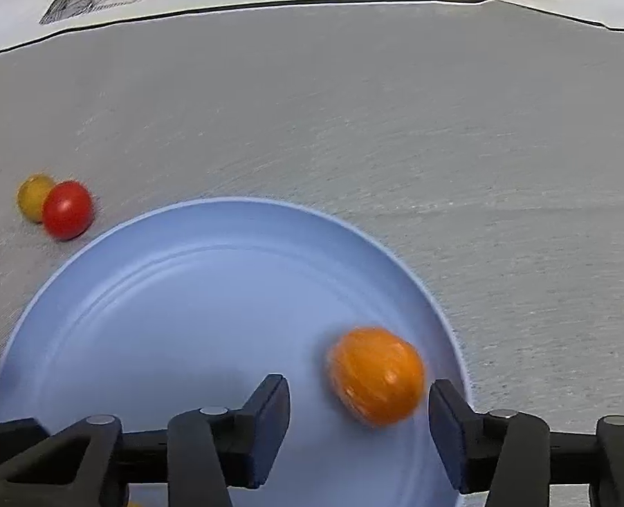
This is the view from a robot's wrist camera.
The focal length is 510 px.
### Which is closer to the camera if you compare the orange fruit at x=377, y=373 and the spot at pixel x=200, y=218?
Between the orange fruit at x=377, y=373 and the spot at pixel x=200, y=218, the lens is nearest to the orange fruit at x=377, y=373.

### What's the range from the camera to the spot at pixel x=420, y=389?
The range from the camera to the spot at pixel x=420, y=389 is 18.9 cm.

### Identify whichever of the spot at pixel x=288, y=83 and the spot at pixel x=284, y=492 lies farther from the camera.
In terms of distance to the camera, between the spot at pixel x=288, y=83 and the spot at pixel x=284, y=492 the larger belongs to the spot at pixel x=288, y=83.

### Given the spot at pixel x=348, y=476 and the spot at pixel x=248, y=264, return the one farther from the camera.
Between the spot at pixel x=348, y=476 and the spot at pixel x=248, y=264, the object deeper in the scene is the spot at pixel x=248, y=264.

### What is the direct line distance between the orange fruit at x=377, y=373 and the spot at pixel x=420, y=389?
As the crow flies, the orange fruit at x=377, y=373 to the spot at pixel x=420, y=389 is 1.8 cm.

### please estimate depth for the spot at pixel x=434, y=452
In camera coordinates, the spot at pixel x=434, y=452 has a depth of 18.9 cm.

### How distant is the spot at pixel x=348, y=476 from the spot at pixel x=434, y=452?
In the real scene, the spot at pixel x=434, y=452 and the spot at pixel x=348, y=476 are separated by 3.5 cm, point to point.

